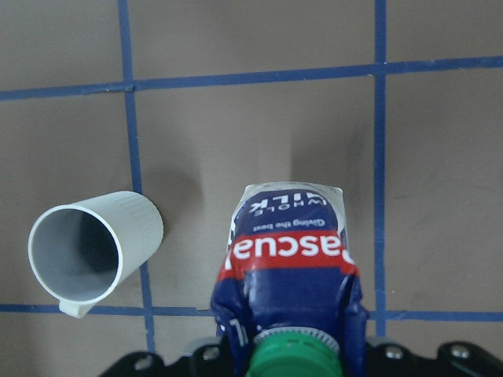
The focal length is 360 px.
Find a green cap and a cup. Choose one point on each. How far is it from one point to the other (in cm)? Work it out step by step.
Green cap: pixel (288, 353), depth ≈ 10.6 cm
Cup: pixel (88, 243), depth ≈ 36.1 cm
Difference in the image plane ≈ 17.7 cm
Depth difference = 36.1 - 10.6 = 25.5 cm
Total distance = √(difference in the image plane² + depth difference²) = √(17.7² + 25.5²) = 31.0 cm
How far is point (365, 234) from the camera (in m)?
0.354
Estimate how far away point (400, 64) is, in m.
0.327
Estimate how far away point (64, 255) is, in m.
0.325
